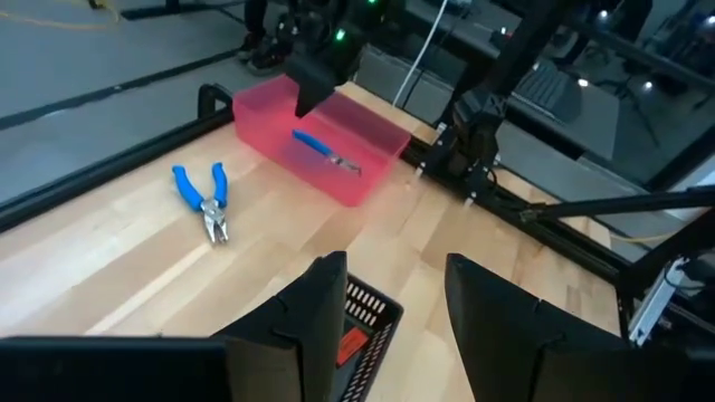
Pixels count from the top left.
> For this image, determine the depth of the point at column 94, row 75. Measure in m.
1.979 meters
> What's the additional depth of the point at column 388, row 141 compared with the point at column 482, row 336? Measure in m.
0.599 meters
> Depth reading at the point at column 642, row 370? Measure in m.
0.040 meters
